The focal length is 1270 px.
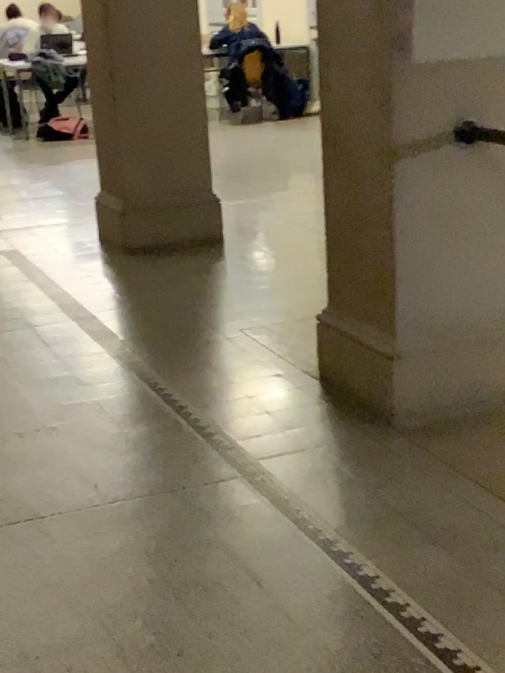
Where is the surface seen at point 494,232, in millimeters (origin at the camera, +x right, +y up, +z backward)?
(786, 336, -4149)

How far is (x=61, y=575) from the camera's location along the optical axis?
3.27 meters

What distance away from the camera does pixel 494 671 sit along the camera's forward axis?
2660 mm

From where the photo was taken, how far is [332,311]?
4418 mm

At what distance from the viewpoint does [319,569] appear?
3.20 metres

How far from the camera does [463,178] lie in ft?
13.4

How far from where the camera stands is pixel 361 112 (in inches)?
159

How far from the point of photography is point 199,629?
2940 mm

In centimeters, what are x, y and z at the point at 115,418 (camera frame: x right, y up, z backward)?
(-48, -29, -444)

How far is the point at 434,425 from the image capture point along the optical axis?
13.5 ft

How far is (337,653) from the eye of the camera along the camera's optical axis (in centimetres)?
279
